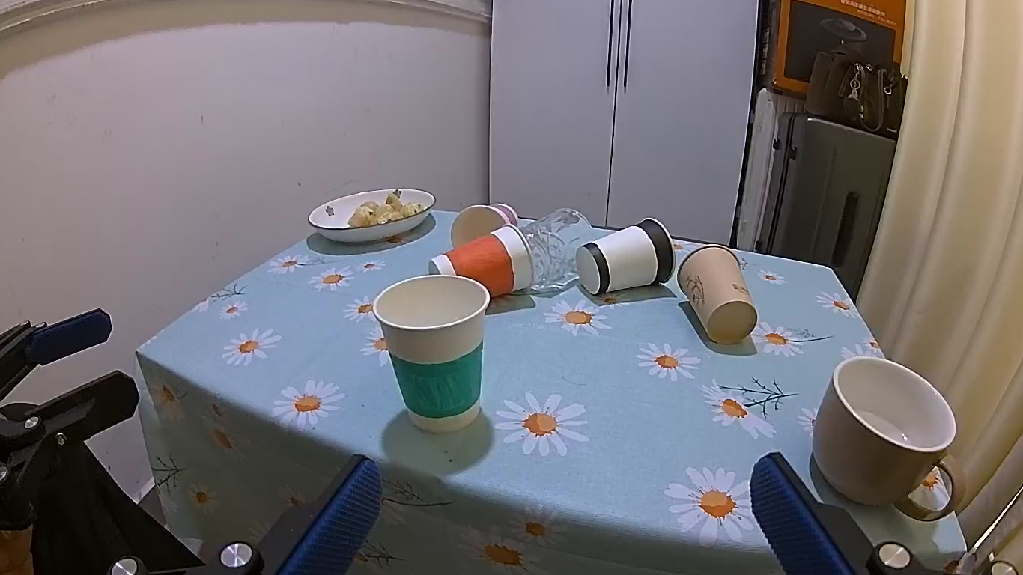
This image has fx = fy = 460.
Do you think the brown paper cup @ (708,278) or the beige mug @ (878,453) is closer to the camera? The beige mug, by the look of it.
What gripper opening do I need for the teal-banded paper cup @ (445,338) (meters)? My estimate is 0.060 m.
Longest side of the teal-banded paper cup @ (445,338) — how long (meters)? 0.106 m.
